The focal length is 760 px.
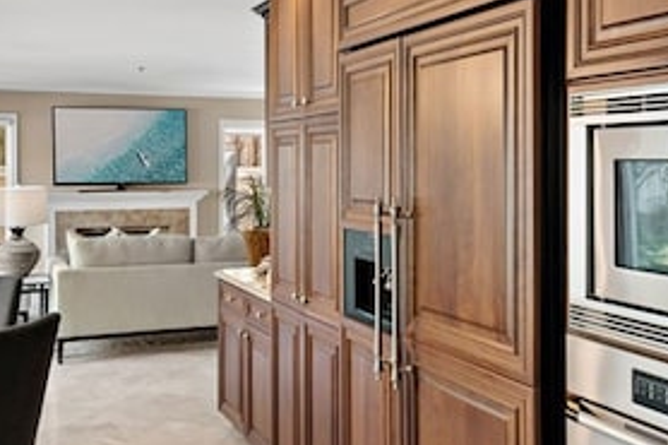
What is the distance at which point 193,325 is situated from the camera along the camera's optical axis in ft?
19.5

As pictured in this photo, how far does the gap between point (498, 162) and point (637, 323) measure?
49cm

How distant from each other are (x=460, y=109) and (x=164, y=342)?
4773 mm

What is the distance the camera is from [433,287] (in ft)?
7.06

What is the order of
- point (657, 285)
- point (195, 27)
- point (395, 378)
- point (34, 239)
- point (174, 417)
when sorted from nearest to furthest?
1. point (657, 285)
2. point (395, 378)
3. point (174, 417)
4. point (195, 27)
5. point (34, 239)

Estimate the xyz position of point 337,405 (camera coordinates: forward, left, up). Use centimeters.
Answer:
(284, 0, -67)

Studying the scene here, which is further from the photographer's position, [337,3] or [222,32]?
[222,32]

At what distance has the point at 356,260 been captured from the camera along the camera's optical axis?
2.61 m

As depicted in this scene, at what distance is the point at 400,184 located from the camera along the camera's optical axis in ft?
7.41

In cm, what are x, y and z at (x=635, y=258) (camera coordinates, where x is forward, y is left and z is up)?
(162, -61, -7)

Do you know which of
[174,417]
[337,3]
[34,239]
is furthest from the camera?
[34,239]

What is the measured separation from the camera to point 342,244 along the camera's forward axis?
2687 mm

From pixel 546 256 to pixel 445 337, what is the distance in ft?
1.42

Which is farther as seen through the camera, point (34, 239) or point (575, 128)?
point (34, 239)

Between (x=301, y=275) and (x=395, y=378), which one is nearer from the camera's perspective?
(x=395, y=378)

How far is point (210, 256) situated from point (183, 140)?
4.17m

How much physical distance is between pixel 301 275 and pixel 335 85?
785 millimetres

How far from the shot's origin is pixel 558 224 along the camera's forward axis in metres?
1.80

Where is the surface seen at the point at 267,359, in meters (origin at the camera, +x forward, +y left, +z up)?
(3.59, 0.32, -0.64)

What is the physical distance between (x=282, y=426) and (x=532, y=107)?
2.17m

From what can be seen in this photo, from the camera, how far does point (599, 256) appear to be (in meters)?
1.69

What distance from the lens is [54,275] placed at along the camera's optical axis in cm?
552

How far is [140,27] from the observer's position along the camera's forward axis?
5.27 m
